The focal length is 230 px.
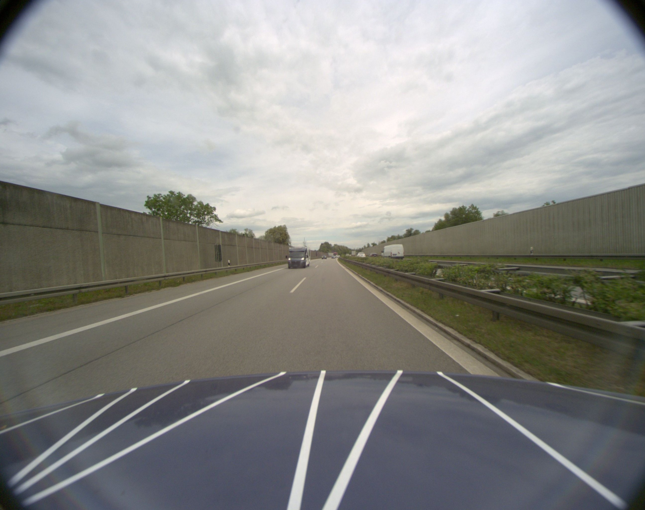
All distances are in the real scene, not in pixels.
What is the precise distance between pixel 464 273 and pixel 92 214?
15209 mm

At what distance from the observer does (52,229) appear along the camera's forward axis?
28.7 ft

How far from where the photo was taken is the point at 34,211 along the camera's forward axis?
826cm

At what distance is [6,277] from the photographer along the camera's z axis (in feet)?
24.4

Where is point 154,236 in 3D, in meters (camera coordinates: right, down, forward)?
(-10.41, -1.28, 13.92)

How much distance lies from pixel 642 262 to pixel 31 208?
2735 centimetres

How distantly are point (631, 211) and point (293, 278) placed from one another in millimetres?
20495

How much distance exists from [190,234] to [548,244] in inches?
1110

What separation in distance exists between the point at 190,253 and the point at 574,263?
87.0 feet

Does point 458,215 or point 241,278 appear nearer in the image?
point 241,278

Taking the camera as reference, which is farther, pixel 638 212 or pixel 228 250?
pixel 228 250

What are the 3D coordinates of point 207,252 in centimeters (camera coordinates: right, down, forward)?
(-1021, -48, 1994)

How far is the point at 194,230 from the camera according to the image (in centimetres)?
1803

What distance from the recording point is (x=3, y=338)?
5.03 metres

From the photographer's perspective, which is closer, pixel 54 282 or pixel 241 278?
pixel 54 282

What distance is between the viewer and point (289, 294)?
9.71 metres

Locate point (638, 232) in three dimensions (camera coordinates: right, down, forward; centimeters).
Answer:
(1764, -142, 1270)

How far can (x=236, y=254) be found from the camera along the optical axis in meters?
26.0

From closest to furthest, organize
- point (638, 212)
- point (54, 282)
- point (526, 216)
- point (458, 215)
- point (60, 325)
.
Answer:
1. point (60, 325)
2. point (54, 282)
3. point (638, 212)
4. point (526, 216)
5. point (458, 215)

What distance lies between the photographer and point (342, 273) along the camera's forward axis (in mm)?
18847

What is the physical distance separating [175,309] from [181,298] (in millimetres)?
2002

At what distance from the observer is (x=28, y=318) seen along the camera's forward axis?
21.3 ft

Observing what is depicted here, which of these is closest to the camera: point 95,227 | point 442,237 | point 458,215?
point 95,227
